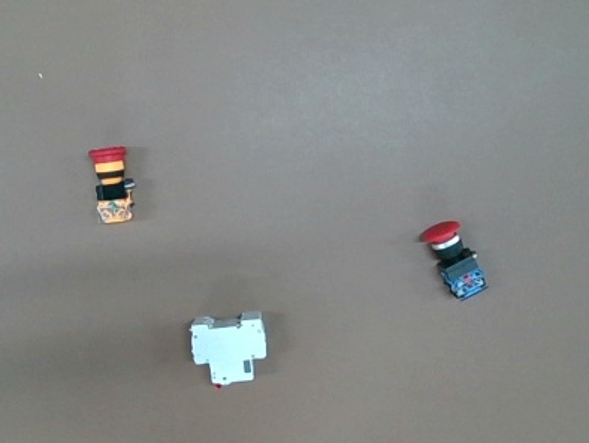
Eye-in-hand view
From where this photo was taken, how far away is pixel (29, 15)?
585 millimetres
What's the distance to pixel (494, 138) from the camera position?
626 millimetres
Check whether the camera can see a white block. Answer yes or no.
yes
